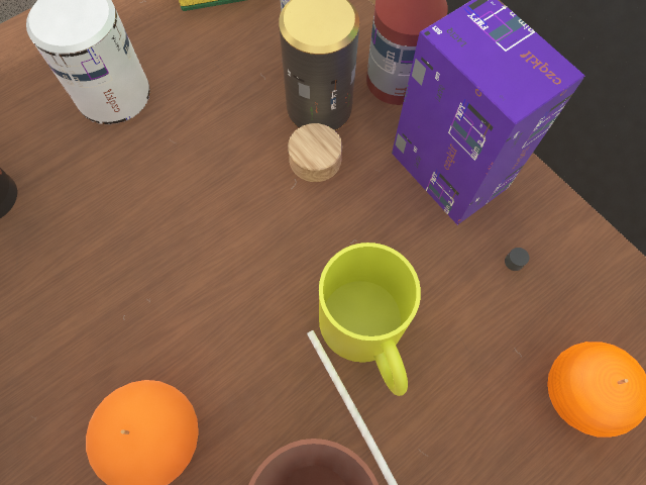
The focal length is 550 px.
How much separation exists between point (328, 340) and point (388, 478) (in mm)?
115

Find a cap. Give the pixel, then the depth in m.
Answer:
[517, 259], 0.479 m

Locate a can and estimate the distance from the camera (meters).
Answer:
[90,57], 0.458 meters

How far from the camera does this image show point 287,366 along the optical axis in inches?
18.04

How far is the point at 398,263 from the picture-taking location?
16.19 inches

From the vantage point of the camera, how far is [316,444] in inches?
13.42

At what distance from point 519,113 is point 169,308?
0.321 meters

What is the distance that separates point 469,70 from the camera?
14.61 inches

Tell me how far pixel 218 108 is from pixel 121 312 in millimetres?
223

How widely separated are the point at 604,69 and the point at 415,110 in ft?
1.382

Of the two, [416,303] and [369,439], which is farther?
[369,439]

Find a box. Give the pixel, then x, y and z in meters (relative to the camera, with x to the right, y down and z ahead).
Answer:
(478, 104), at (0.107, -0.095, 0.376)

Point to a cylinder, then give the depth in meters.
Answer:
[315, 152], 0.507 meters

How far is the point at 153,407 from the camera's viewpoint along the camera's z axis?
1.249ft

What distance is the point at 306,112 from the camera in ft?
1.673

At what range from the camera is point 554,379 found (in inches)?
16.44

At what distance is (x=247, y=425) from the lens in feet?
1.445

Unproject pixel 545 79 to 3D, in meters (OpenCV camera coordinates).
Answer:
(0.150, -0.110, 0.369)

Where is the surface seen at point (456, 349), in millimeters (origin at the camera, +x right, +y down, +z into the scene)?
(114, 91, 464)

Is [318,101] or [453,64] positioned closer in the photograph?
[453,64]

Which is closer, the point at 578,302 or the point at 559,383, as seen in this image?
the point at 559,383
